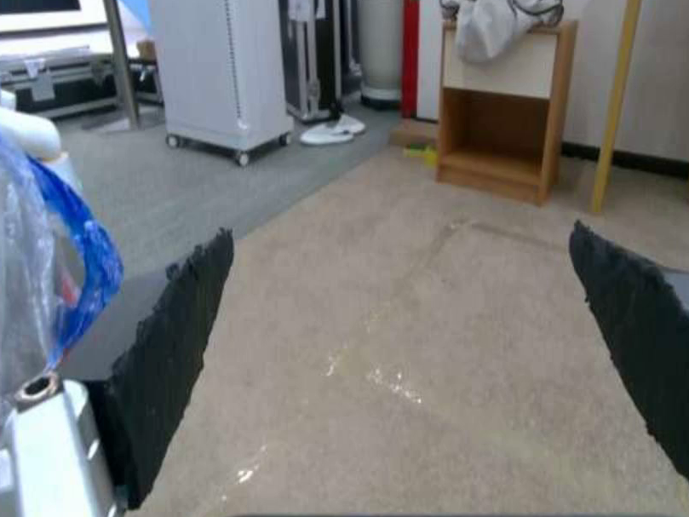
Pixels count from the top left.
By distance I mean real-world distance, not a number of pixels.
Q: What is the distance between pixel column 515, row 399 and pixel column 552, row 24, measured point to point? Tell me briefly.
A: Around 3.0 feet, point to point.
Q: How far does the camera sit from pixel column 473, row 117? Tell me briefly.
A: I'd estimate 5.5 feet.
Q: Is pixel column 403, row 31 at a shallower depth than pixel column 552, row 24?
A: No
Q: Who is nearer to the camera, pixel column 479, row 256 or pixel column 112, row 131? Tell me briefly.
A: Pixel column 479, row 256 is the nearer one.
